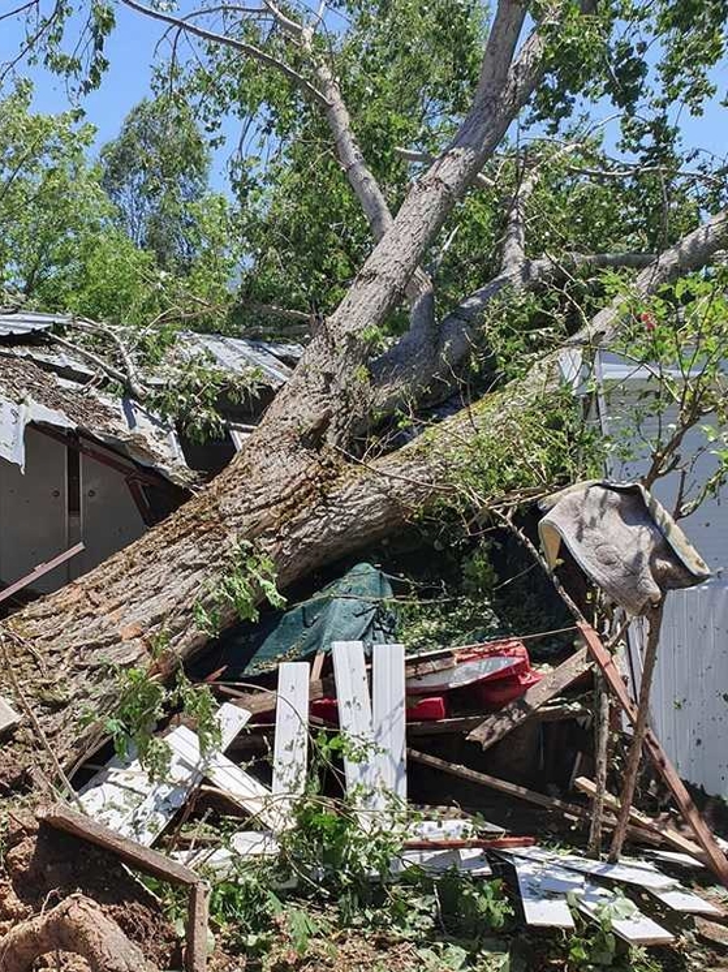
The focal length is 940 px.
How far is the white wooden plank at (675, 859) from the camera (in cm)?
591.0
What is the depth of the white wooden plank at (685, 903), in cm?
501.6
